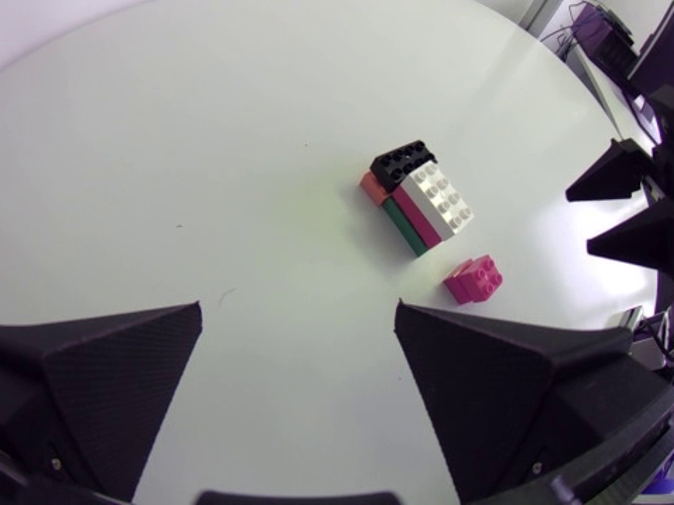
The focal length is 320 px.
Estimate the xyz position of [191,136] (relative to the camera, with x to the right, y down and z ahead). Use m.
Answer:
(-0.151, -0.121, 0.295)

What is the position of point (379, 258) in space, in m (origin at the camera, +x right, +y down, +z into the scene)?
(0.040, 0.006, 0.297)

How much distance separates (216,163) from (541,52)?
2.892 feet

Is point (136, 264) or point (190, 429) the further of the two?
point (136, 264)

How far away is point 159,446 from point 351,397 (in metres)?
0.17

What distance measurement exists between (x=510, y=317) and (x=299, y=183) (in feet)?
0.88

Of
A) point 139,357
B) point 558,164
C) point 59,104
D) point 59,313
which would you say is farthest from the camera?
point 558,164

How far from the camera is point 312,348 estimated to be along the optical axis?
0.26m

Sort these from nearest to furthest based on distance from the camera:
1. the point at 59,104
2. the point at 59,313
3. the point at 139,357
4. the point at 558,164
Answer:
the point at 139,357, the point at 59,313, the point at 59,104, the point at 558,164

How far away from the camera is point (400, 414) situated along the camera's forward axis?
25.4cm

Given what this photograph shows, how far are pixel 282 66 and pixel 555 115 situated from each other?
53.0 centimetres

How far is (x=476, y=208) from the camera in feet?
1.13

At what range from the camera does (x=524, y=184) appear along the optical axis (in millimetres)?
383

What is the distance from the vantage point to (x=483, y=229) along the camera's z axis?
1.110 feet

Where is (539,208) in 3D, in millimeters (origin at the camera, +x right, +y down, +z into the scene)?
(285, -54, 376)

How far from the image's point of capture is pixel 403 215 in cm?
29.3

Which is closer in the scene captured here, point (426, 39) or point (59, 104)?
point (59, 104)

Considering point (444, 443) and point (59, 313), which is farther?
point (59, 313)

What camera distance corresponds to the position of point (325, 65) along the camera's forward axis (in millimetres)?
372

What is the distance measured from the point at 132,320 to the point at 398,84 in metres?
0.43

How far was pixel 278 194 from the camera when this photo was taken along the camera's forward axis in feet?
0.97

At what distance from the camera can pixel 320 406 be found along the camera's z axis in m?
0.24

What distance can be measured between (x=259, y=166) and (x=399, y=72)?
26.1cm
